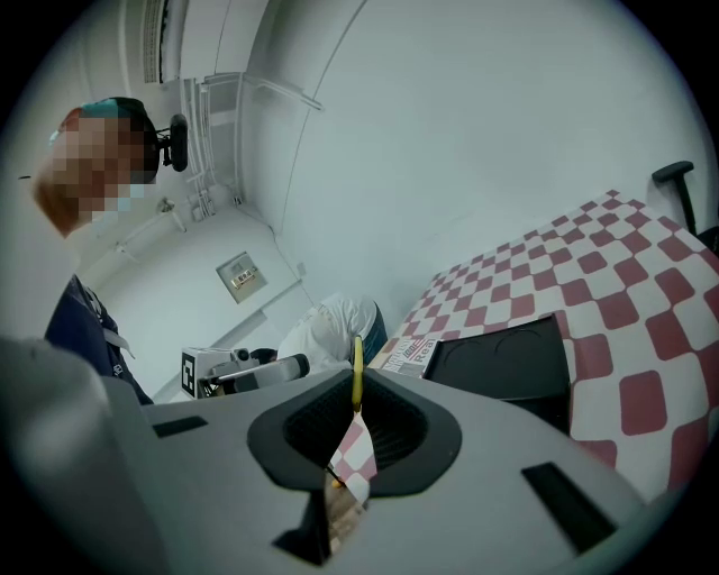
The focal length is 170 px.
**Quick one: depth of the spot at pixel [290, 375]?**
roughly 0.15m

**What's the depth of the spot at pixel [263, 279] in this frame?**
roughly 2.08m

**Is it the spot at pixel [275, 279] or the spot at pixel [373, 315] that's farther from the camera?**
the spot at pixel [275, 279]

**Distance of the spot at pixel [464, 263] from the lens?**
roughly 0.81m

**Between the spot at pixel [263, 279] and the spot at pixel [303, 204], what's the distance?**
roughly 1.20m

**Which one's nearer, the spot at pixel [245, 302] or the spot at pixel [303, 204]?**
the spot at pixel [303, 204]

**How far is it from the spot at pixel [373, 315] over to the spot at pixel [290, 375]?**
roughly 0.77m

